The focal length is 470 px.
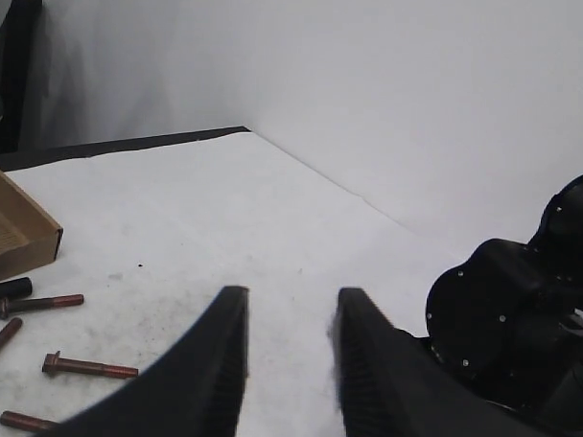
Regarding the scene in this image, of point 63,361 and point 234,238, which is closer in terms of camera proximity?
point 63,361

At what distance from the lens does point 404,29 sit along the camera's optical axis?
76.3 cm

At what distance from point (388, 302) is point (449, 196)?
0.850ft

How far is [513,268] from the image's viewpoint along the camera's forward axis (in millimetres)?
248

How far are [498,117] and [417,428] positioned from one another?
29.39 inches

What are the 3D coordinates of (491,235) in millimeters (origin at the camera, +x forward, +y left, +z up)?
(780, -325, -27)

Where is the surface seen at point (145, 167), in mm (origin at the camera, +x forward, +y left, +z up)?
(719, 223, 79)

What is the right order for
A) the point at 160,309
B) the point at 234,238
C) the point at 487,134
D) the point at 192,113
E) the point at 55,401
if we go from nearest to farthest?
the point at 55,401 → the point at 160,309 → the point at 234,238 → the point at 487,134 → the point at 192,113

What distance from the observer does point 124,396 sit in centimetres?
7.1

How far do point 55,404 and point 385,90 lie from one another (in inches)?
26.32

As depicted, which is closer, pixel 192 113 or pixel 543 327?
pixel 543 327

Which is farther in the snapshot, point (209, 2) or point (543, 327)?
point (209, 2)

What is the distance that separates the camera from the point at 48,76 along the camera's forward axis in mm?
1383

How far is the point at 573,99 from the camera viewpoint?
658 millimetres

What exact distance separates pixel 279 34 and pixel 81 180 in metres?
0.481

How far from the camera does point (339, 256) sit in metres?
0.695

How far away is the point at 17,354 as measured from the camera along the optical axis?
1.287ft

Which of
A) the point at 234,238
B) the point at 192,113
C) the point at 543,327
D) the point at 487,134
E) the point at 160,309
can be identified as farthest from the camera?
the point at 192,113

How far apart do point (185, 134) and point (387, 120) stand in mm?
372

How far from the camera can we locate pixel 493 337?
252 millimetres

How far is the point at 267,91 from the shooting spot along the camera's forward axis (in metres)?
0.956

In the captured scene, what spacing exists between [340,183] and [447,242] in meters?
0.222

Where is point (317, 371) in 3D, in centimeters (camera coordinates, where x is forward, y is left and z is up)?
(49.2, -2.7, -15.5)
